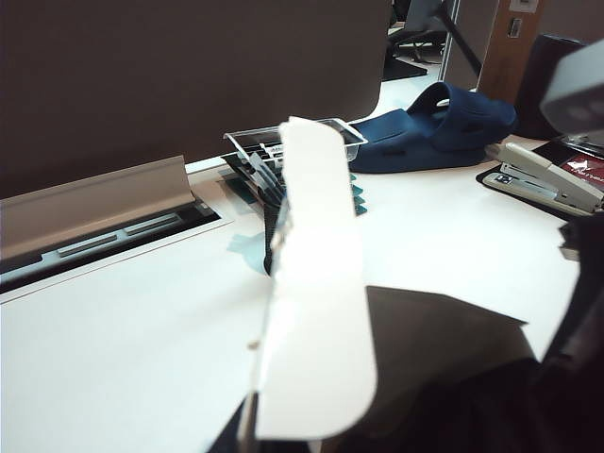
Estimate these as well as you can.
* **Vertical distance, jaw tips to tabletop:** 22.7 centimetres
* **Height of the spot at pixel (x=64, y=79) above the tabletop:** 16.9 centimetres
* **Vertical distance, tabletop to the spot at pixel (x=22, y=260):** 0.0 centimetres
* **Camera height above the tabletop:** 31.3 centimetres
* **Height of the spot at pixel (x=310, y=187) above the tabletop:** 25.2 centimetres
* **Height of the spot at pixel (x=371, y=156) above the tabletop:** 2.6 centimetres
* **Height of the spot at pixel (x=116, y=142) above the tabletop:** 8.1 centimetres
